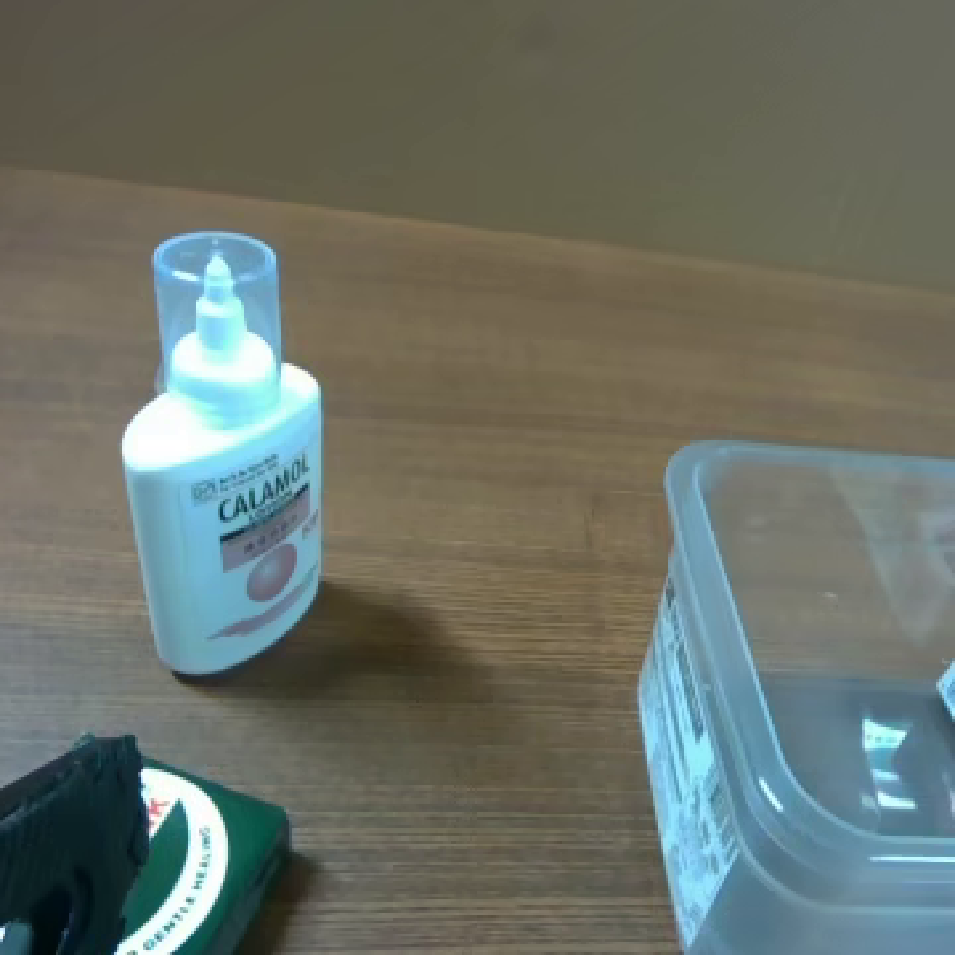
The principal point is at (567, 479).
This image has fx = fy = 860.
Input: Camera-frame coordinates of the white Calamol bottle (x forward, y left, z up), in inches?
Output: 9.0, 3.6, 0.4
